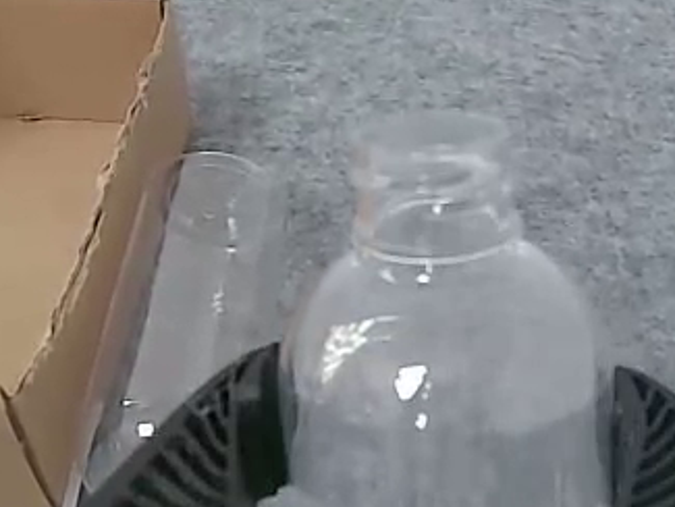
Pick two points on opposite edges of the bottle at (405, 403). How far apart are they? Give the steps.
Physical span ≈ 4.2 cm
Edge pixels: (292, 406), (601, 399)
Span in pixels = √((601 − 292)² + (406 − 399)²) = 309 px
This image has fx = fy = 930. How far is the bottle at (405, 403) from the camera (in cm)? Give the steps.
Distance from the camera = focal length × physical span ÷ span in pixels = 930 × 4.2 ÷ 309 = 12.6 cm
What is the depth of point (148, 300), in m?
0.26
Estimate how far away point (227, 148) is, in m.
0.34
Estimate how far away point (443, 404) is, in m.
0.13
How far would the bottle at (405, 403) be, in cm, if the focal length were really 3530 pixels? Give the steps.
Distance from the camera = focal length × physical span ÷ span in pixels = 3530 × 4.2 ÷ 309 = 48.0 cm
